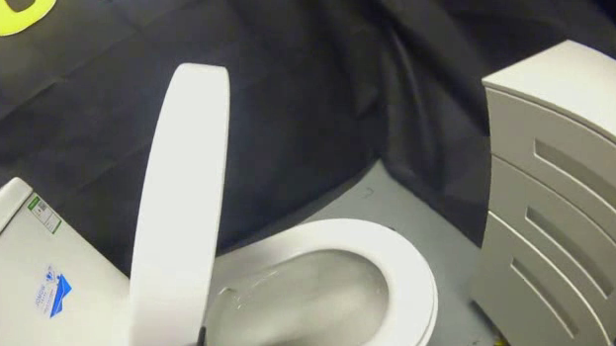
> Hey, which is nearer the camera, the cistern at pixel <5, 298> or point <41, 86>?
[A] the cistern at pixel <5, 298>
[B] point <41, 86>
A
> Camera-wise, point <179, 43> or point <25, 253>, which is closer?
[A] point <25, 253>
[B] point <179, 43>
A
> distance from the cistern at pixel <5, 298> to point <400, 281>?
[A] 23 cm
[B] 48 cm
B
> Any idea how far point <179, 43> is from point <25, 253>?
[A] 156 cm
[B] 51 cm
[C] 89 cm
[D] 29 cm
C
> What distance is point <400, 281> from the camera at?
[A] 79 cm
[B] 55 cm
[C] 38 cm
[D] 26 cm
C
